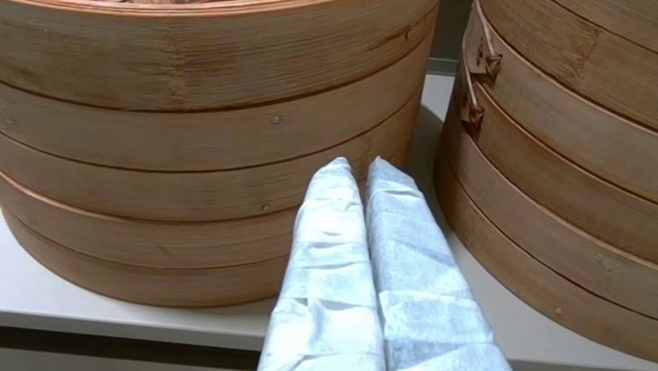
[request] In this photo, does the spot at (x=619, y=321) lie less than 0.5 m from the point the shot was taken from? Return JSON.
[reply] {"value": true}
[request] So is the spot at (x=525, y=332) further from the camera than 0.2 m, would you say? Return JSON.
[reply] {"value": true}
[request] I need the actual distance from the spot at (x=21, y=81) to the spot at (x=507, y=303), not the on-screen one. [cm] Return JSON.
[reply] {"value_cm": 27.4}
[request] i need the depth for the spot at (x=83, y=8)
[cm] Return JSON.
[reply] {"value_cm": 21.8}
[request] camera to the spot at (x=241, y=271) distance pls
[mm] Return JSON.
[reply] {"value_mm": 322}
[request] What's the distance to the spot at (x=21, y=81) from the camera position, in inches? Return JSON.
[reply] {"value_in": 9.8}
